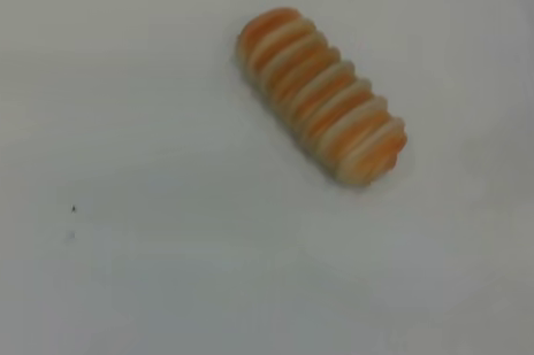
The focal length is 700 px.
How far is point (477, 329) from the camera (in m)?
0.468
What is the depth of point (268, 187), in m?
0.495
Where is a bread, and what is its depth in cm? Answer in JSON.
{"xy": [343, 125], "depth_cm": 47.2}
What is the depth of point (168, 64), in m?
0.523
